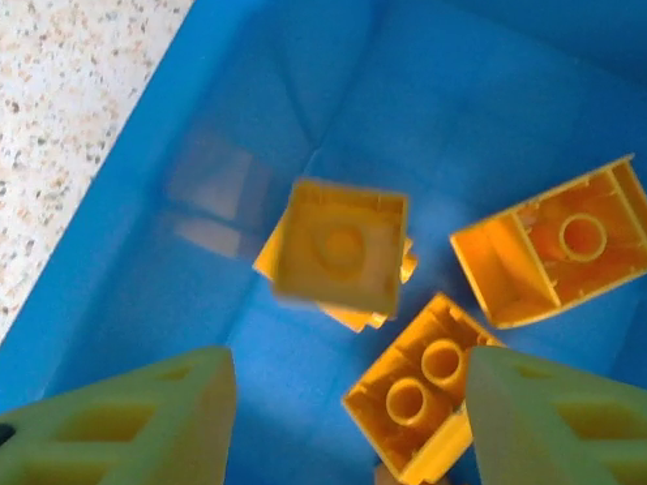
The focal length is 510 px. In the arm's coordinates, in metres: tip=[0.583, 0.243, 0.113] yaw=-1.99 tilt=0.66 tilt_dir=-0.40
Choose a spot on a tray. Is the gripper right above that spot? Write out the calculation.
Tray: pixel (249, 59)
Spot straight below the gripper: (354, 332)
Gap right in the picture ~ -0.018 m
Gap up in the picture ~ 0.059 m
Picture right, in the arm's axes = (cos(yaw), sin(yaw)) = (cos(-1.99), sin(-1.99)) = (-0.407, -0.913)
Picture up, in the arm's axes = (-sin(yaw), cos(yaw)) = (0.913, -0.407)
Move = gap right * picture right + gap up * picture up = -0.018 * (-0.407, -0.913) + 0.059 * (0.913, -0.407) = (0.061, -0.008) m
New position = tip + move = (0.583, 0.243) + (0.061, -0.008) = (0.644, 0.235) m
Length of the move = sqrt(0.061**2 + (-0.008)**2) = 0.062 m
Lined up (within 0.02 m)? 0.062 >= 0.02, so no
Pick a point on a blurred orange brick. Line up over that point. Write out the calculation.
Blurred orange brick: pixel (341, 248)
Spot straight below the gripper: (354, 332)
Gap right in the picture ~ -0.003 m
Gap up in the picture ~ 0.026 m
Picture right, in the arm's axes = (cos(yaw), sin(yaw)) = (cos(-1.99), sin(-1.99)) = (-0.407, -0.913)
Picture up, in the arm's axes = (-sin(yaw), cos(yaw)) = (0.913, -0.407)
Move = gap right * picture right + gap up * picture up = -0.003 * (-0.407, -0.913) + 0.026 * (0.913, -0.407) = (0.025, -0.008) m
New position = tip + move = (0.583, 0.243) + (0.025, -0.008) = (0.608, 0.235) m
Length of the move = sqrt(0.025**2 + (-0.008)**2) = 0.026 m
Already lined up (within 0.02 m)? 0.026 >= 0.02, so no
